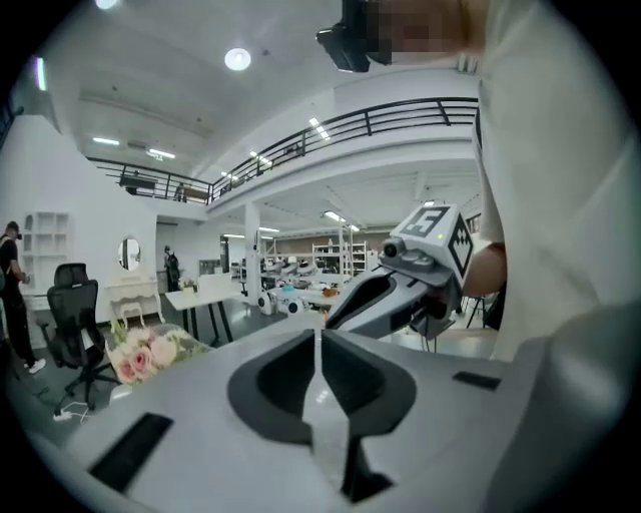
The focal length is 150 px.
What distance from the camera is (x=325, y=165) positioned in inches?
88.63

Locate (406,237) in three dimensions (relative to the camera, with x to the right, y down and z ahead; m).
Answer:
(0.099, -0.022, 0.161)

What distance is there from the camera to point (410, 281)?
138mm

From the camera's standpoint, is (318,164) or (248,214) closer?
(318,164)

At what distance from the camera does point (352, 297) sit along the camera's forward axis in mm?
164

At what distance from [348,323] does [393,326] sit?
42mm

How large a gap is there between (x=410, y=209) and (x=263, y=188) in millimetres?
4518

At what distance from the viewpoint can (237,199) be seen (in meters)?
3.372

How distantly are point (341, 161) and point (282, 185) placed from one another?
1.175m

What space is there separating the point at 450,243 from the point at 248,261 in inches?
137.53

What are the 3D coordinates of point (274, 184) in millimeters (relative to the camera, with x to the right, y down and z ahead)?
(-905, -1419, 2752)

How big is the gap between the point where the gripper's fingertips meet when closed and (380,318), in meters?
0.046

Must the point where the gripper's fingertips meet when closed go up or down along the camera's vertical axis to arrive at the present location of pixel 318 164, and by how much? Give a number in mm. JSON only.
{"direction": "up", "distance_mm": 1587}

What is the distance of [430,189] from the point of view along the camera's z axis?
117.92 inches

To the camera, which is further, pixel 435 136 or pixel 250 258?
pixel 250 258

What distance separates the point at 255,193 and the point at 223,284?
90.62 inches

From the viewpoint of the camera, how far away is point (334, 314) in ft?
0.500

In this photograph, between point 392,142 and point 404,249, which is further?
point 392,142

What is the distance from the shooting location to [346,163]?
2.105 metres

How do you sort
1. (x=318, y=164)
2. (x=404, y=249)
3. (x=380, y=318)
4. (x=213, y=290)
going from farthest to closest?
1. (x=318, y=164)
2. (x=213, y=290)
3. (x=404, y=249)
4. (x=380, y=318)

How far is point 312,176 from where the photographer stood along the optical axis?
93.27 inches

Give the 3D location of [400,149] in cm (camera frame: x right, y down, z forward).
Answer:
(112.8, -152.1, 173.8)

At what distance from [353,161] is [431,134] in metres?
1.204

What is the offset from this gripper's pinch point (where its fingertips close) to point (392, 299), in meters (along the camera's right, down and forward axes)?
(0.059, -0.013, 0.021)

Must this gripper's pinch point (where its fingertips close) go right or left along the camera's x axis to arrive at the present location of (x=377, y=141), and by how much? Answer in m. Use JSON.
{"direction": "right", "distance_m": 0.797}

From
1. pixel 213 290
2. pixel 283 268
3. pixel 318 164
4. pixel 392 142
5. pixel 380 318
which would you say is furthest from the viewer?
pixel 283 268

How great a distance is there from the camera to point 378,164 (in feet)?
6.267
